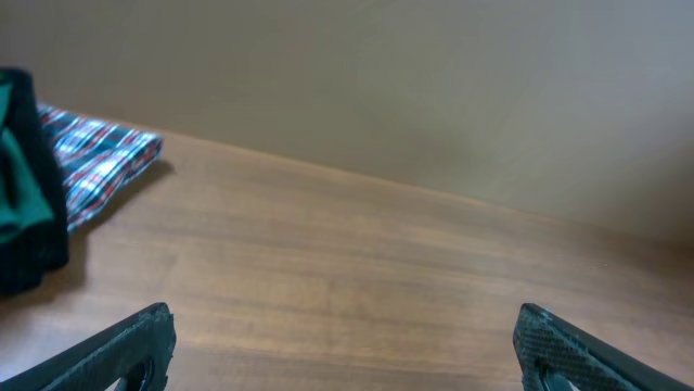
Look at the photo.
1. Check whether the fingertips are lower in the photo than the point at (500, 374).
no
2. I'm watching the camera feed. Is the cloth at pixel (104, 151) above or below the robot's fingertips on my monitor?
above
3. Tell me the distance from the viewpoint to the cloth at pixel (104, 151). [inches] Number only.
16
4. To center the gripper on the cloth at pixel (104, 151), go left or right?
left
